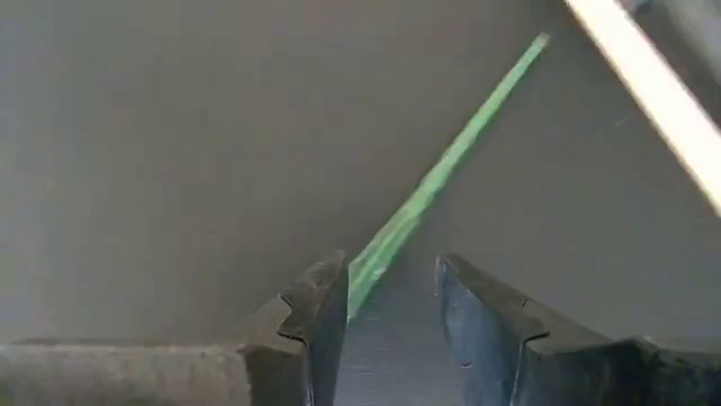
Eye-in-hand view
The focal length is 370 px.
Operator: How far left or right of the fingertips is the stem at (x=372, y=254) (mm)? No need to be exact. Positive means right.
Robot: -7
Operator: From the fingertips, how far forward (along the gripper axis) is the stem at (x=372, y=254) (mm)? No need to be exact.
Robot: 17
